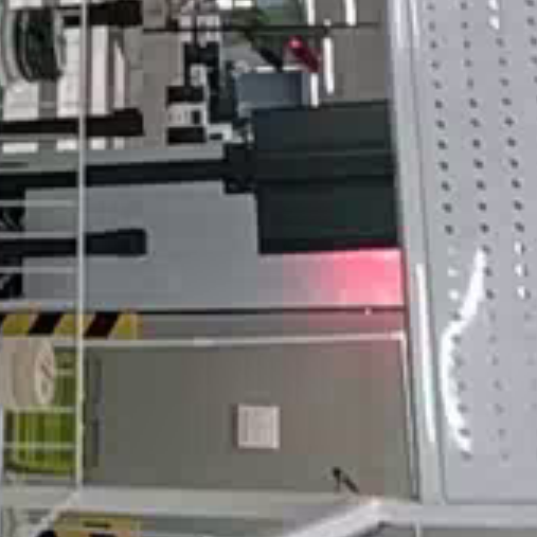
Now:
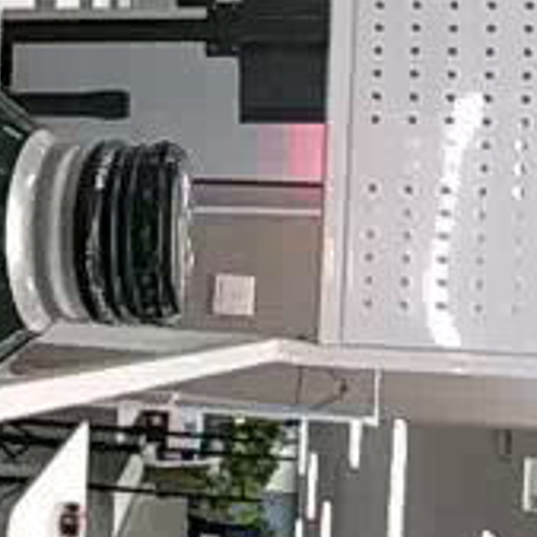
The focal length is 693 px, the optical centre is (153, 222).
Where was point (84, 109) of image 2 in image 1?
[101, 248]
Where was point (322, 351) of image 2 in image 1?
[425, 508]
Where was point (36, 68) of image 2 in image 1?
[49, 207]
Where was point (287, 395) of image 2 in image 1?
hidden
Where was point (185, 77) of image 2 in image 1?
[204, 215]
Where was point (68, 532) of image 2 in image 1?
out of view
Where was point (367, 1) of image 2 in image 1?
[432, 163]
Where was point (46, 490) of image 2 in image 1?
out of view
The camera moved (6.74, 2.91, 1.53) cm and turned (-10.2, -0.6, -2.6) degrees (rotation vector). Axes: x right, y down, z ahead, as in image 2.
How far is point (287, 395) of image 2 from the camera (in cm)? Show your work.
Match in image 1: hidden, so can't triangulate
Depth by eye ≈ 210.4 cm
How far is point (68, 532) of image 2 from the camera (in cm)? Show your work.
Match in image 1: out of view, so can't triangulate
Depth by eye ≈ 160.8 cm
